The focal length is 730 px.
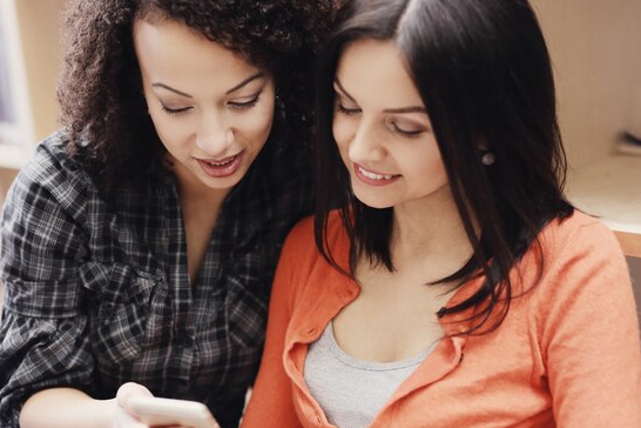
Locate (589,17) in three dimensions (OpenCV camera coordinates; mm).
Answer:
(408, -298, 1109)

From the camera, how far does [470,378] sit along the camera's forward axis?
0.83 meters

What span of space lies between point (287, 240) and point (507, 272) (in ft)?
1.21

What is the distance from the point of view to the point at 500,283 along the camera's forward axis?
844 mm

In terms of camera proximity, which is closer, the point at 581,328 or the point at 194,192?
the point at 581,328

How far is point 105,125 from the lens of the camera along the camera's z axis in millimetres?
1025

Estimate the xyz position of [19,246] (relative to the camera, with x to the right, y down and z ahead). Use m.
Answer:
(-0.44, 0.05, 1.06)

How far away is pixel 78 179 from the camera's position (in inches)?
42.1

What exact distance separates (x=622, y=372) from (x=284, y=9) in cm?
58

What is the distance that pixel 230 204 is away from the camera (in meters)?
1.12

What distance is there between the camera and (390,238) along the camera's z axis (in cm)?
101

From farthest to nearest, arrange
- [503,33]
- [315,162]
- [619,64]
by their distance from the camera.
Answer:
[619,64] > [315,162] > [503,33]

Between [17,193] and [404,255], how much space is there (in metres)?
0.57

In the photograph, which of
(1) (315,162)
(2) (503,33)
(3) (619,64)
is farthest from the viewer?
(3) (619,64)

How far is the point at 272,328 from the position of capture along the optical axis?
41.8 inches

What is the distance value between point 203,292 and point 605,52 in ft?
2.42

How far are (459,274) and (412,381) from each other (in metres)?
0.14

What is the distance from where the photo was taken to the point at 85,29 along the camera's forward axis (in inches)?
38.0

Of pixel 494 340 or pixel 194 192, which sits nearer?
pixel 494 340

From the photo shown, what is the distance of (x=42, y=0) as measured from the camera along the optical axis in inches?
56.7

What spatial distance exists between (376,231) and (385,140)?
215 mm

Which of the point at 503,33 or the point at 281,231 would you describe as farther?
the point at 281,231

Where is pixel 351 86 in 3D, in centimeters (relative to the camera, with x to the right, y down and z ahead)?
(3, -14, 81)
